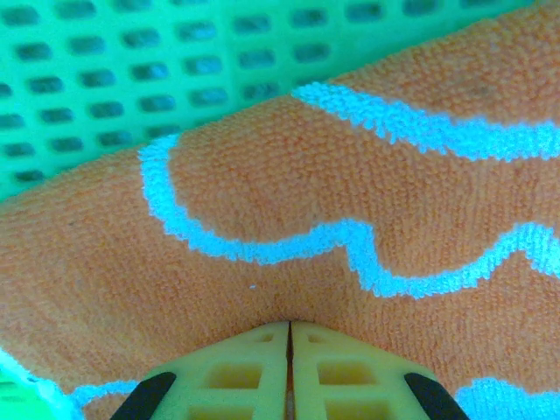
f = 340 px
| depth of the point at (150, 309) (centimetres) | 8.4 |
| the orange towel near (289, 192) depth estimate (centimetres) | 6.9 |
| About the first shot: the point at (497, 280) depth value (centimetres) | 7.8 |
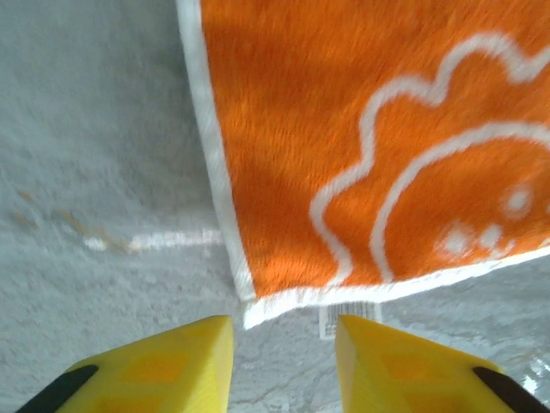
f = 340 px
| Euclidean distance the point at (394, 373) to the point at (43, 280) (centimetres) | 12.5 |
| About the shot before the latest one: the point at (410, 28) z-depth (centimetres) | 6.6 |
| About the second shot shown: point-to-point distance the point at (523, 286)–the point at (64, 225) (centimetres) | 23.0 |
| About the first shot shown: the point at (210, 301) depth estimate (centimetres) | 8.4 |
